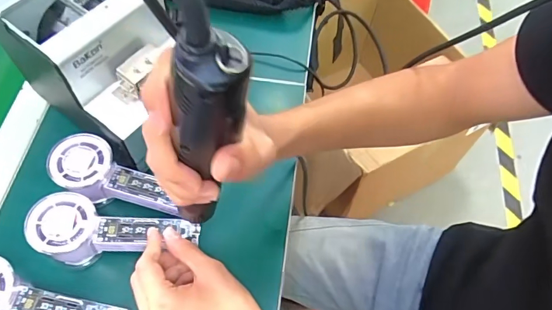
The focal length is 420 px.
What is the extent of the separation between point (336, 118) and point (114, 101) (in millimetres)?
215

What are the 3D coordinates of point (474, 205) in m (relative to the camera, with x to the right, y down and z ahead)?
(0.612, 0.156, 1.320)

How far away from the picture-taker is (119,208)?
0.440 metres

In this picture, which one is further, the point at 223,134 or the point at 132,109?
the point at 132,109

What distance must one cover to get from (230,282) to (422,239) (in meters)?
0.321

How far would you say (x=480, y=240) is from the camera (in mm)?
534

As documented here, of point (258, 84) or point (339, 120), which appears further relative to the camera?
point (258, 84)

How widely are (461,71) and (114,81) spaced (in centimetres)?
33.3

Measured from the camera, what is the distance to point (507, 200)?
130.6cm

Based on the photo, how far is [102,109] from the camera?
15.80 inches

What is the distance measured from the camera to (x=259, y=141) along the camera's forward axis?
260mm

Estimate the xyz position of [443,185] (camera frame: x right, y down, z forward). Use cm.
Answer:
(51.1, 9.2, 130.5)

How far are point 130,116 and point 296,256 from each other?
1.060ft

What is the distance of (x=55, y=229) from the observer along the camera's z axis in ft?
1.179

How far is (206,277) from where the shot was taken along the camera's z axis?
34.8cm

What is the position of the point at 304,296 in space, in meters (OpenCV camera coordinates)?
(0.042, 0.210, 0.621)

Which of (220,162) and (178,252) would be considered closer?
(220,162)

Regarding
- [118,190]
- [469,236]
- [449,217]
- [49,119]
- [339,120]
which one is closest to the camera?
[339,120]

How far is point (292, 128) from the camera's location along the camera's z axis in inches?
13.03

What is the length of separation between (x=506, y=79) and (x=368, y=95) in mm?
114

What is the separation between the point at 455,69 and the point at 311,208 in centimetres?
65.0

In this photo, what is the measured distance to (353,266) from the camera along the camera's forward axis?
1.921 ft

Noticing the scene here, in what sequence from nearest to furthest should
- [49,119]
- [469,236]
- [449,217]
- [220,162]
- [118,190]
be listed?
[220,162] → [118,190] → [49,119] → [469,236] → [449,217]
